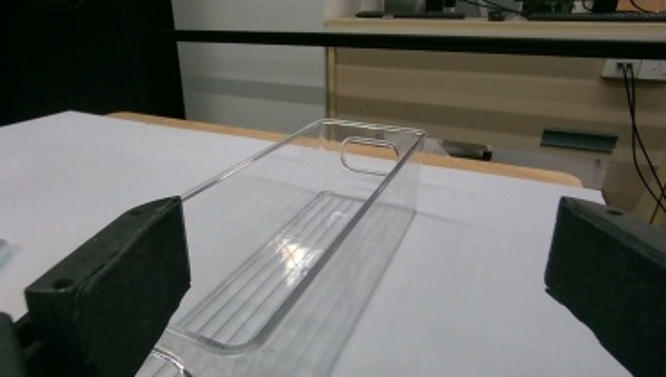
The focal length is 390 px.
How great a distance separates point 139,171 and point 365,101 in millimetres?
1198

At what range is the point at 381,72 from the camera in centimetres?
145.8

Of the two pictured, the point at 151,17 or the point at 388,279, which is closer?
the point at 388,279

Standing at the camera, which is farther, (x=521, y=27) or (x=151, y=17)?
(x=151, y=17)

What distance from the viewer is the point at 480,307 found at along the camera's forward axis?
23.6 centimetres

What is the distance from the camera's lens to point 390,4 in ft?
6.58

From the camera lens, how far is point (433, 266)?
0.27m

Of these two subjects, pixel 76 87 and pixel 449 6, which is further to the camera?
pixel 449 6

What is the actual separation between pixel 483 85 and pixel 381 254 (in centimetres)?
125.1

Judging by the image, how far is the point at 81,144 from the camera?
0.52 m

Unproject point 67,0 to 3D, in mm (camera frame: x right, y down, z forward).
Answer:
(-903, -638, 1306)

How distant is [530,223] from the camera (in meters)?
0.33

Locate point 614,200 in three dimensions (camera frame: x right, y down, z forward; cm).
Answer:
(116.2, 4.8, 159.8)

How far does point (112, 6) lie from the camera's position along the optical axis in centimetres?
137.0

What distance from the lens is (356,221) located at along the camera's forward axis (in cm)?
18.7

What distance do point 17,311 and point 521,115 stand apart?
141.2cm

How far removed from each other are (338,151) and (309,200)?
52 millimetres

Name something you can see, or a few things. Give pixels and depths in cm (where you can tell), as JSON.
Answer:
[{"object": "wooden desk", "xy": [510, 70], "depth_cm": 127.8}, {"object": "clear plastic bin", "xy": [311, 232]}]
